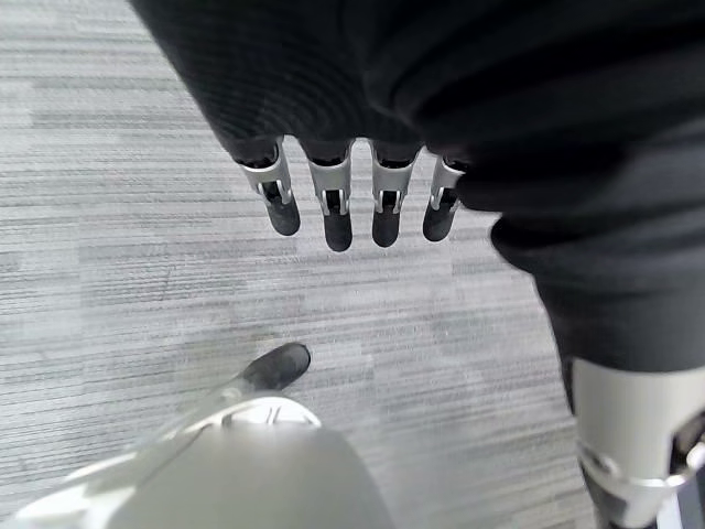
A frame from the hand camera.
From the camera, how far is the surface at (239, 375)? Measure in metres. Close to 0.537 m.
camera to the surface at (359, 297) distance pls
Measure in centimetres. Roughly 60.0 cm from the viewpoint.
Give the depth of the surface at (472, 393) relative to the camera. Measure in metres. I'd estimate 0.613 m.
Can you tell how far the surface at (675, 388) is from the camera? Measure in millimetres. 62 mm, roughly.
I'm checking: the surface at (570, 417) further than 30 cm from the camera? yep
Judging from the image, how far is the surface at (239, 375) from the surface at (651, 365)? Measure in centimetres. approx 54.7 cm
